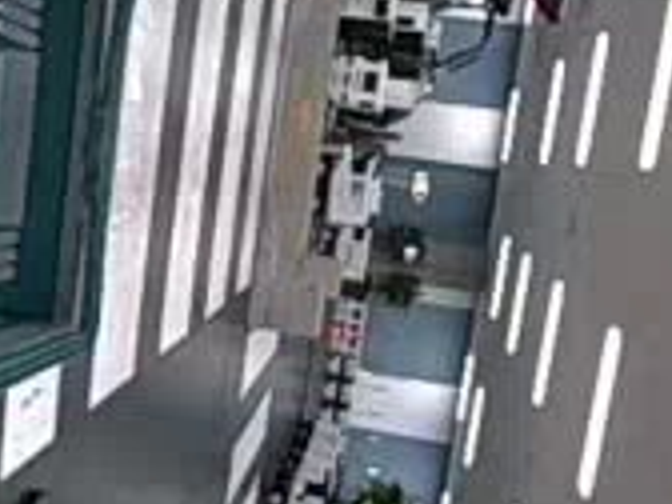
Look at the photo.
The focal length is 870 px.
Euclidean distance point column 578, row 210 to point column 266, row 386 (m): 3.42
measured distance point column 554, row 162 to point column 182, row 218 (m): 6.59
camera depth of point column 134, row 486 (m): 4.12
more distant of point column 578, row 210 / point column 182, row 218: point column 578, row 210
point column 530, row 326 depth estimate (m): 9.79
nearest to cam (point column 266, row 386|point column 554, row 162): point column 266, row 386
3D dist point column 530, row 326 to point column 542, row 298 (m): 0.48
